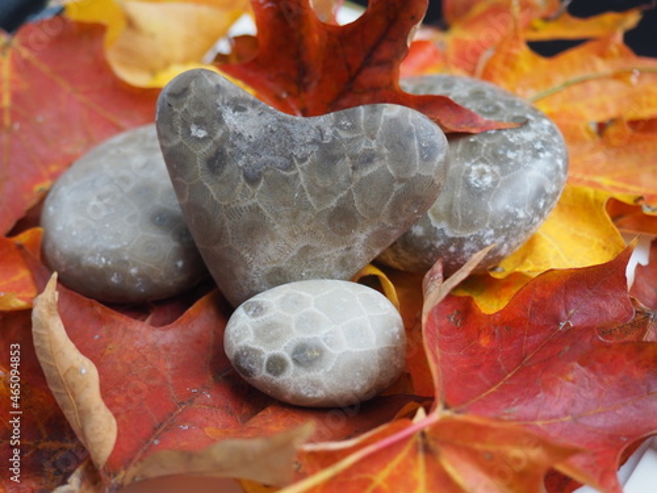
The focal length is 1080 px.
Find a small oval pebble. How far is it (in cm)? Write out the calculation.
Position in the image: (486, 180)
Endpoints: (444, 270), (523, 101)
Apparent size = sqrt((523 - 444)^2 + (270 - 101)^2) = 187 px
Actual size: about 4.1 cm
Depth = focal length * actual size / apparent size = 1080 * 4.1 / 187 = 23.7 cm
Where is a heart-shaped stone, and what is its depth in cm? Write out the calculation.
Position in the image: (293, 183)
Endpoints: (170, 170), (435, 196)
Apparent size = sqrt((435 - 170)^2 + (196 - 170)^2) = 266 px
Actual size: about 5.5 cm
Depth = focal length * actual size / apparent size = 1080 * 5.5 / 266 = 22.3 cm
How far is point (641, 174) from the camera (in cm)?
27.9
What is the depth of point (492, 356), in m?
0.216
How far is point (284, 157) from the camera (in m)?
0.221
